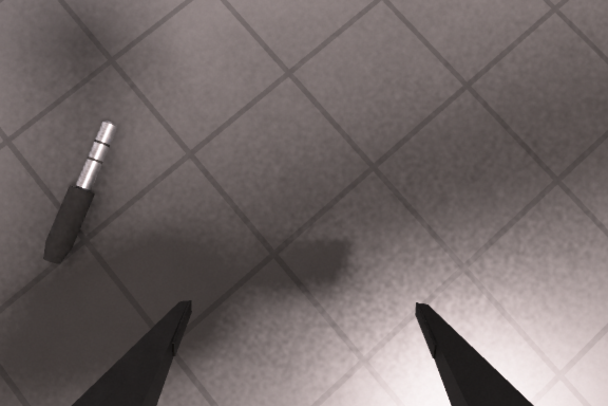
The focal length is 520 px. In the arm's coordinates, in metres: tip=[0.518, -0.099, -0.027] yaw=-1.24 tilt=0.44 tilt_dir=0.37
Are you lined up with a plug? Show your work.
Plug: at (78, 199)
Where the gripper would land: (304, 293)
Gap right in the image: about -0.091 m
Gap up in the image: about 0.037 m
Image right, in the arm's axes = (cos(yaw), sin(yaw)) = (cos(-1.24), sin(-1.24)) = (0.325, -0.946)
Image up, in the arm's axes = (-sin(yaw), cos(yaw)) = (0.946, 0.325)
Move = gap right * image right + gap up * image up = -0.091 * (0.325, -0.946) + 0.037 * (0.946, 0.325) = (0.005, 0.098) m
New position = tip + move = (0.518, -0.099) + (0.005, 0.098) = (0.523, -0.001) m
Distance to move = sqrt(0.005^2 + 0.098^2) = 0.098 m
Lined up (within 0.02 m)? 0.098 >= 0.02, so no
